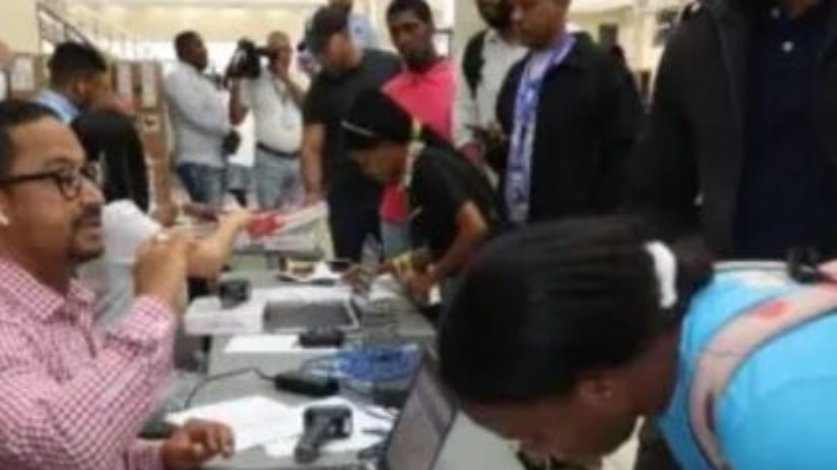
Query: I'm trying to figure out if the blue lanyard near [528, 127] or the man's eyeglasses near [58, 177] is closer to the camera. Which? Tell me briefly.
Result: The man's eyeglasses is in front.
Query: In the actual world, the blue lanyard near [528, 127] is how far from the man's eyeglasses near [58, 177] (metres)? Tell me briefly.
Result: About 1.52 m, straight-line.
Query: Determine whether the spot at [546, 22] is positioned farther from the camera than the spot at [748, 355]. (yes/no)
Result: Yes
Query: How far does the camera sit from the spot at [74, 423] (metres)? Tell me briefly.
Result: 1.64 m.
